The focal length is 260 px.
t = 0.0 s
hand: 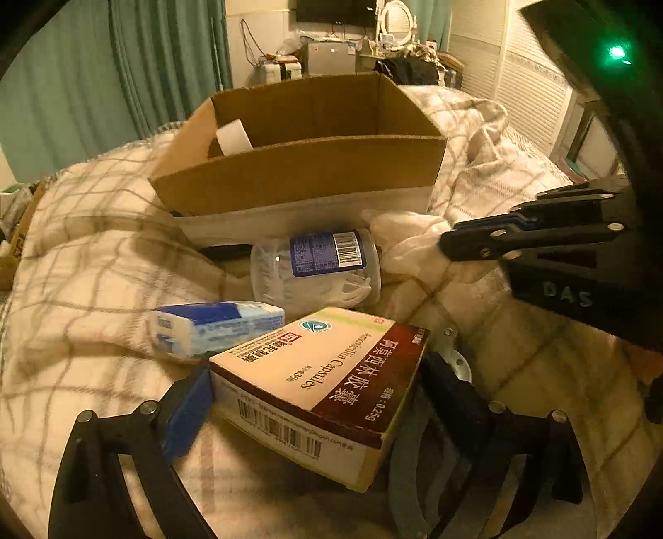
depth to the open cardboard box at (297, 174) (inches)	6
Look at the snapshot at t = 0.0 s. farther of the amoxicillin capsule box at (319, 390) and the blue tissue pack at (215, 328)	blue tissue pack
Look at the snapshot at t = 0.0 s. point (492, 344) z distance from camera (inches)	5
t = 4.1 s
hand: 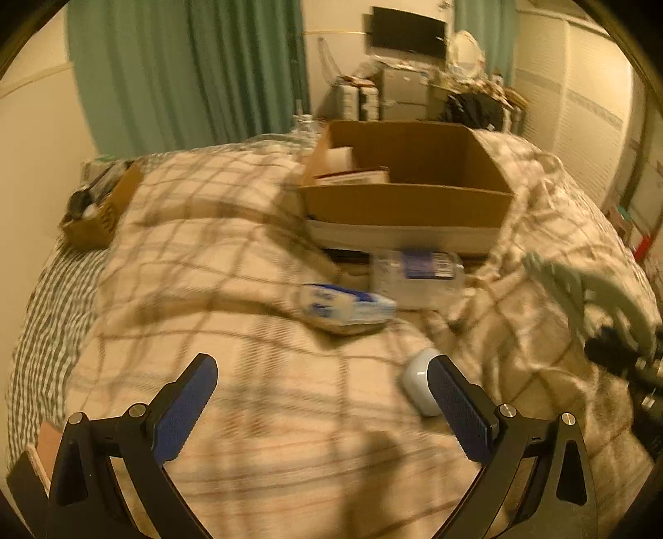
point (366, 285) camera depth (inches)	11
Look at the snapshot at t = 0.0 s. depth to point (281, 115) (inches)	11
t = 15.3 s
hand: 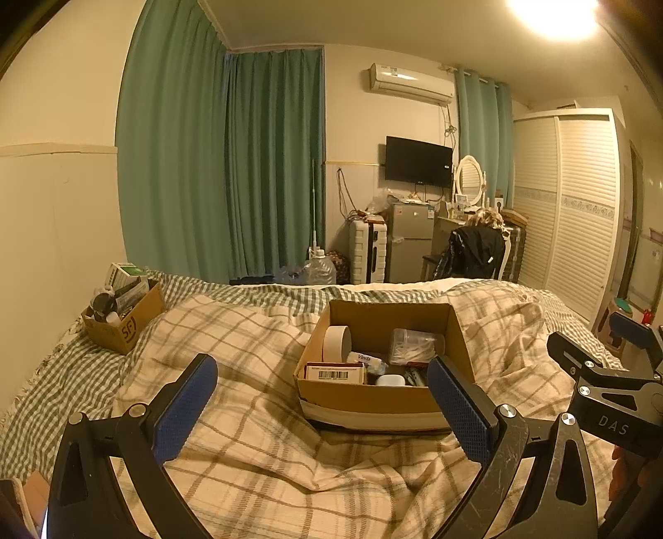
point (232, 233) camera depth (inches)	90
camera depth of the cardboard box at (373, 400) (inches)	10
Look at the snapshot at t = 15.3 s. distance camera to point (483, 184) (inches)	85
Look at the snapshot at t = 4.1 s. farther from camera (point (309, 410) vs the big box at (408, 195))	big box at (408, 195)
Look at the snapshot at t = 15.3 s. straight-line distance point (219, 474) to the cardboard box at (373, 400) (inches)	7
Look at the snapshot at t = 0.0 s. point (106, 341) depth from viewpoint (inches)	4
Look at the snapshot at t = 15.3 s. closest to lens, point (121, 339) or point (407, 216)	point (121, 339)
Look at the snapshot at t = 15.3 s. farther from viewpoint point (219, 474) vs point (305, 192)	point (305, 192)
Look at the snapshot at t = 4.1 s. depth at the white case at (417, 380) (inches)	6
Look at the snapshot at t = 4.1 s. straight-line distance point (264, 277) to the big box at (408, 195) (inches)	6
